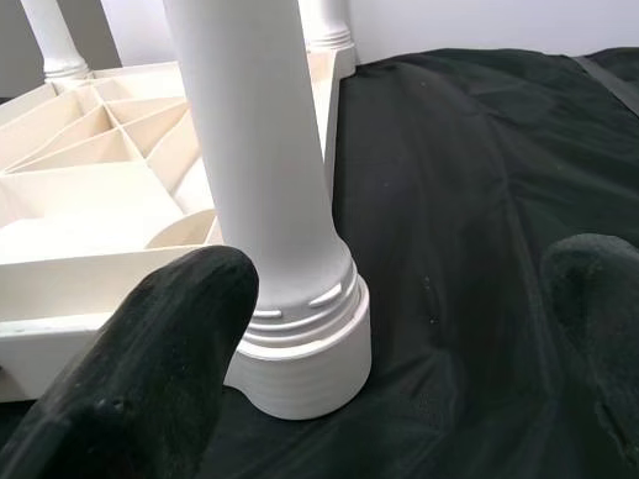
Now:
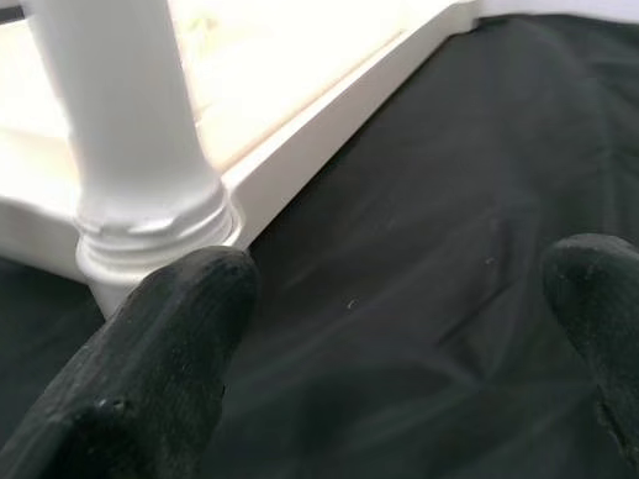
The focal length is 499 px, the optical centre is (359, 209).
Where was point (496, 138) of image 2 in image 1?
[407, 188]
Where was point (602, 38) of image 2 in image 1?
[479, 69]
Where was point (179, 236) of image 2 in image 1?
hidden
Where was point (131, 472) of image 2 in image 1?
on the gripper
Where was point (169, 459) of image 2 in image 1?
on the gripper
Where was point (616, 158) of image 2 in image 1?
[514, 185]
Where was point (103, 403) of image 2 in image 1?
on the gripper
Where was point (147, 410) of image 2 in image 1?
on the gripper
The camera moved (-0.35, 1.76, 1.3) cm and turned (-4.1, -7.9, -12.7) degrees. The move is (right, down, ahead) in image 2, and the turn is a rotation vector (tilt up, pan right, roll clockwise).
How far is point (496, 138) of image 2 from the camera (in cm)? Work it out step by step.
In image 1: (407, 188)
Lens distortion: small
With the camera's turn undone = (407, 188) rotated by (4.1, 7.9, 12.7) degrees = (485, 171)
Shift in y = 171 − 138 = 33 px
Pixels from centre = 171 − 209 = -38 px
Depth = (focal length × move down − pixels from centre × move ahead) ÷ shift = (499 × 1.76 − (-38) × 1.3) ÷ 33 = (878.24 − (-49.4)) ÷ 33 = 927.64 ÷ 33 = 28.1 cm
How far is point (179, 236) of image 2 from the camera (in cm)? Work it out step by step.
In image 1: hidden, so can't triangulate
Estimated depth ≈ 15.6 cm
